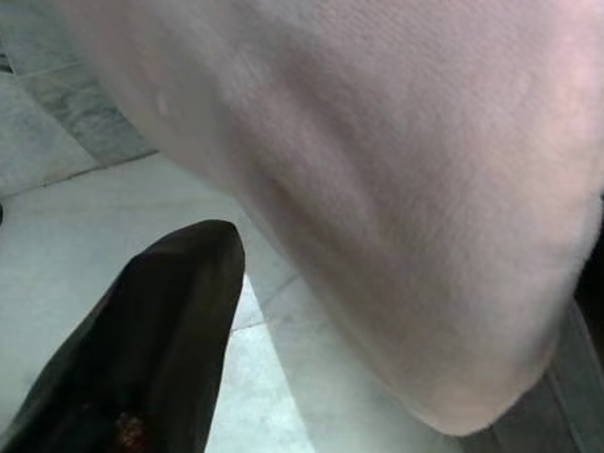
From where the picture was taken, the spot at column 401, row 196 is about 2.8 inches away.
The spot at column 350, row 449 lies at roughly 26.7 inches from the camera.
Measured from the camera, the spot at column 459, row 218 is 2.7 inches away.
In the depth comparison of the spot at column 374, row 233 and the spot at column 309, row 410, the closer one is the spot at column 374, row 233.
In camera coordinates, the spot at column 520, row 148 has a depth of 2.6 inches.
